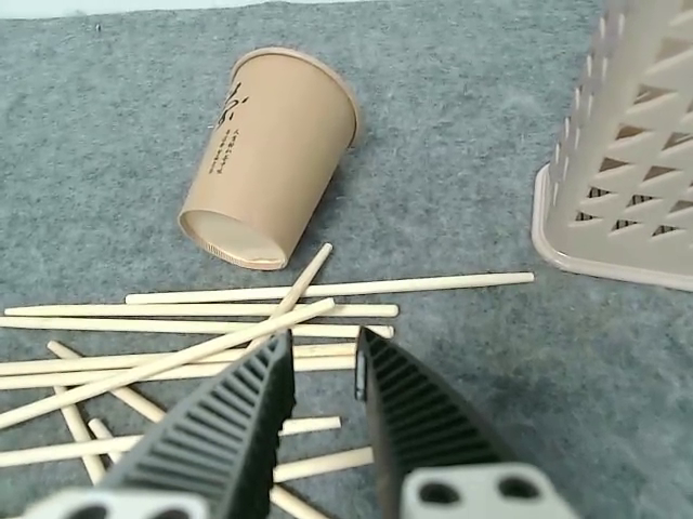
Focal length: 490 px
How far does the scattered wooden chopsticks located at column 326, row 289 lie from the point of view of this shot?
1) 22 centimetres
2) 15 centimetres
1) 22 centimetres
What's the camera's distance to the point at column 667, row 82?
1) 23 centimetres
2) 13 centimetres
2) 13 centimetres
Tell me which of the point at column 59, row 306 and the point at column 103, row 36 is more distant from the lens.
1) the point at column 59, row 306
2) the point at column 103, row 36
2) the point at column 103, row 36
how far away is the point at column 327, row 115 from the camera in this shot
1) 22 centimetres
2) 32 centimetres
1) 22 centimetres
Give me the depth of the point at column 135, row 412.
1) 9 centimetres
2) 20 centimetres
2) 20 centimetres
Please determine how far apart the scattered wooden chopsticks located at column 326, row 289 and the point at column 103, row 36 are.
1) 18 centimetres
2) 29 centimetres
2) 29 centimetres
Judge whether the point at column 401, row 144 lies more than 40 centimetres away from the camera.
1) Yes
2) No
2) No
Any idea how far the point at column 135, row 412 is from the point at column 401, row 144?
1) 19 centimetres
2) 31 centimetres
1) 19 centimetres
